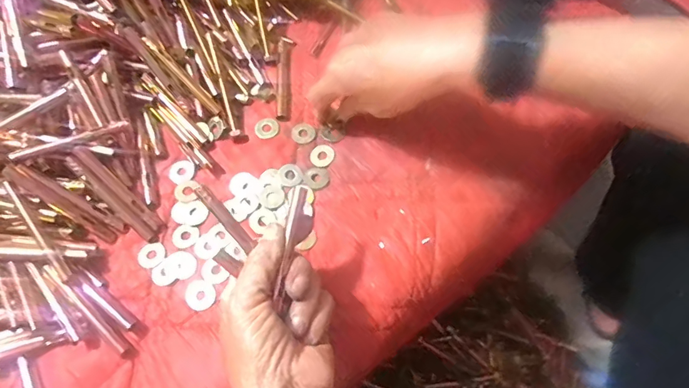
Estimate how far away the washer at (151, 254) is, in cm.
38.0
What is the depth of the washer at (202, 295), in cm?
36.5
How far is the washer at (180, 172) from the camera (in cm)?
41.1
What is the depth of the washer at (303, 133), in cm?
42.0
